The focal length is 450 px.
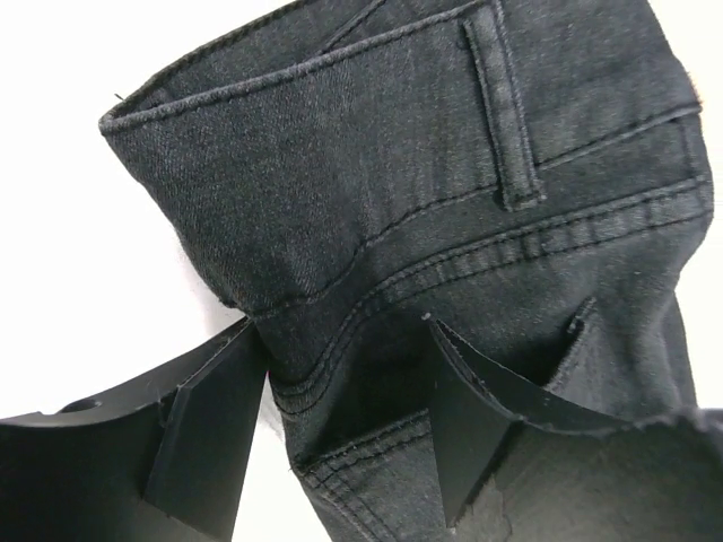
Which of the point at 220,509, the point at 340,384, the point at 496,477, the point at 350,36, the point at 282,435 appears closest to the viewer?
the point at 496,477

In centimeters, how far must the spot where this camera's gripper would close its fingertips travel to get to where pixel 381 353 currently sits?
1.6

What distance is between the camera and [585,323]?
149 millimetres

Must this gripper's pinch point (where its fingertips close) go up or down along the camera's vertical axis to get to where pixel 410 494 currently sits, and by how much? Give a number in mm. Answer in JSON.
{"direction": "down", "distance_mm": 60}

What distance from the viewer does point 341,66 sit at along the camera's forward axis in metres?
0.12

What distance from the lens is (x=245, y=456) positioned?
0.12m

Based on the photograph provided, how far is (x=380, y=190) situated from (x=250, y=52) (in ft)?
0.17

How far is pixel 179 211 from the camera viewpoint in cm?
11.1

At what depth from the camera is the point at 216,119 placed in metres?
0.11

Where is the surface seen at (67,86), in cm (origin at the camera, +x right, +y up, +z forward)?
(-8.7, 5.7, 13.1)

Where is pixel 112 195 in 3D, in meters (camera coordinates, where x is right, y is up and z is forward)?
(-0.079, 0.026, 0.142)

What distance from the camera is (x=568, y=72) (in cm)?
12.9

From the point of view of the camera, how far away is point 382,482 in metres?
0.15

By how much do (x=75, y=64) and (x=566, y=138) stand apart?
0.15 m

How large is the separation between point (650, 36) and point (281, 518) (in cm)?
22.1

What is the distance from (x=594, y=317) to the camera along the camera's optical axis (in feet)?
0.50

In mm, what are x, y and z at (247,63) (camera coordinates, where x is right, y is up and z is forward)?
(-29, 56, 117)

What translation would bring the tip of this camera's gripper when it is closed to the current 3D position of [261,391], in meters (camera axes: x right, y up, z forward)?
(-0.026, -0.020, -0.008)

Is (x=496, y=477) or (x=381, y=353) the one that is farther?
(x=381, y=353)

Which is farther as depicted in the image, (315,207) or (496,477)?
(315,207)

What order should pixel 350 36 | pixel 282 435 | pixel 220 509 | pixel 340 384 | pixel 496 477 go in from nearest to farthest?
pixel 496 477
pixel 220 509
pixel 350 36
pixel 340 384
pixel 282 435

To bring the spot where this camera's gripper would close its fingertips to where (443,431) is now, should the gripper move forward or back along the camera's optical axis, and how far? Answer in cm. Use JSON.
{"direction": "back", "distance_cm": 3.7}

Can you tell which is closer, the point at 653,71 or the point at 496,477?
the point at 496,477

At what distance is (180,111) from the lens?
10.3cm

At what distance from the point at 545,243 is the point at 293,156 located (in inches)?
3.21

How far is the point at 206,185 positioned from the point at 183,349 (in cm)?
7.5

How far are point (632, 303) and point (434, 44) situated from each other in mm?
105
